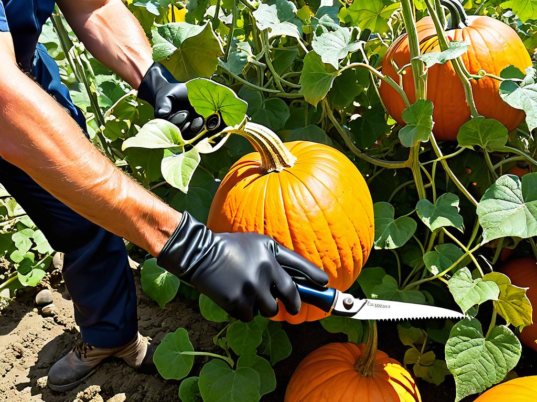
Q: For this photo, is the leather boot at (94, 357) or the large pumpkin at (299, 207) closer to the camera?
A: The large pumpkin is closer.
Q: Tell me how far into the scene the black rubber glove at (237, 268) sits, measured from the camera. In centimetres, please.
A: Approximately 111.0cm.
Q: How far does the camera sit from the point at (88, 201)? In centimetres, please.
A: It's 105.4cm away.
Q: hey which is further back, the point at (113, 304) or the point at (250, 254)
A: Farther: the point at (113, 304)
